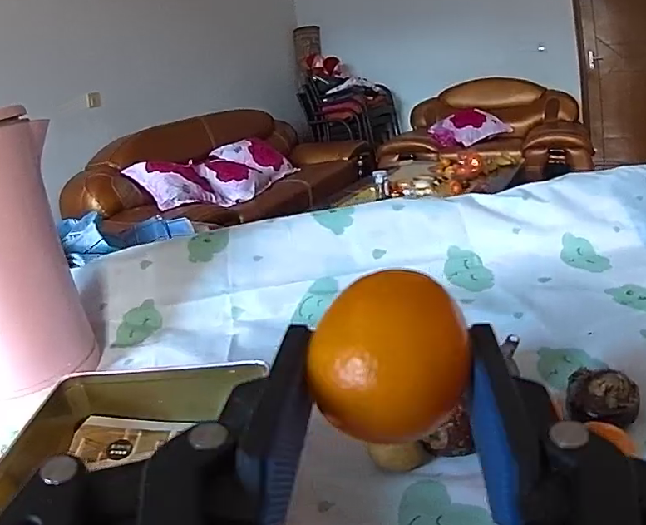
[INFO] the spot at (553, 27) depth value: 3.6 metres
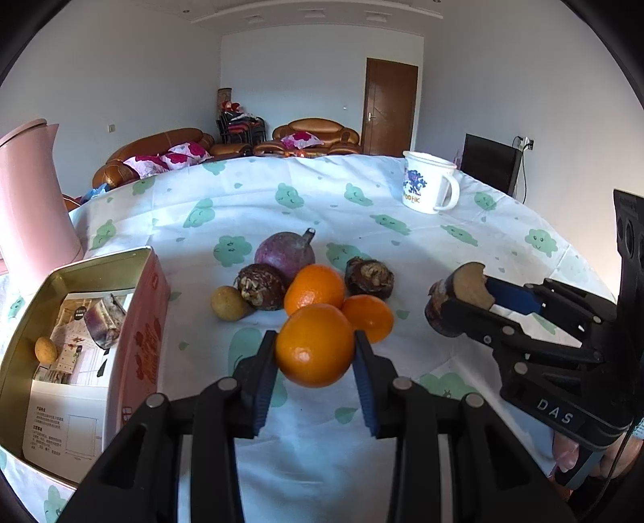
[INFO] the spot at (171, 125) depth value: 2.5 metres
